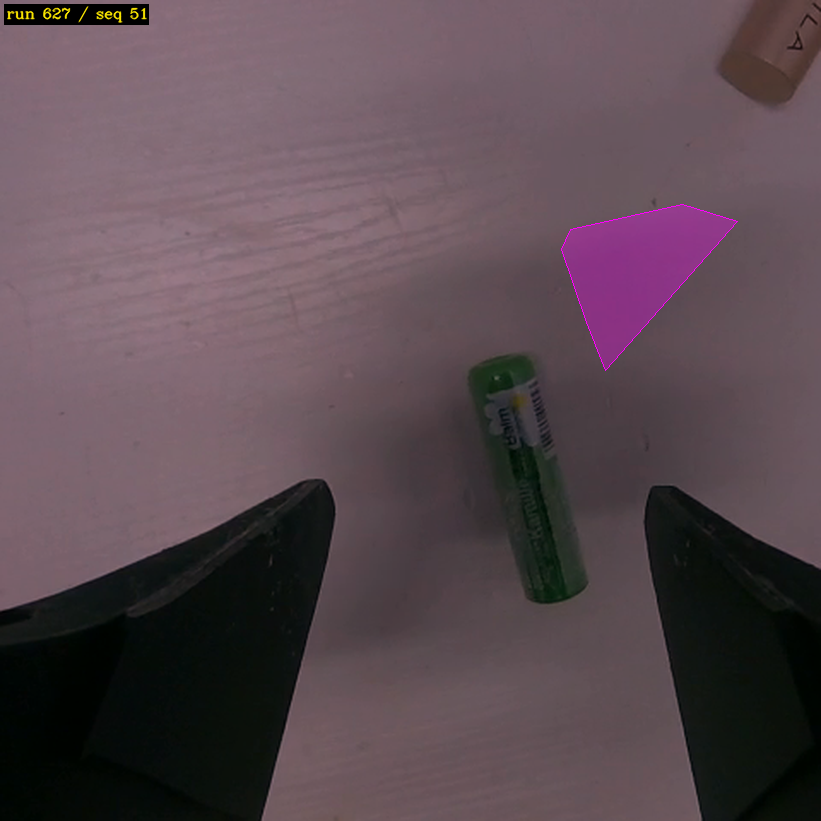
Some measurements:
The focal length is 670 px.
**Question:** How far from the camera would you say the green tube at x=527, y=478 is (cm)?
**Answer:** 17.4

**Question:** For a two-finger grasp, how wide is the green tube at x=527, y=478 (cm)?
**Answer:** 1.7

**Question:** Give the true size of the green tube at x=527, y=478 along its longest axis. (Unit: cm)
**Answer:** 6.9

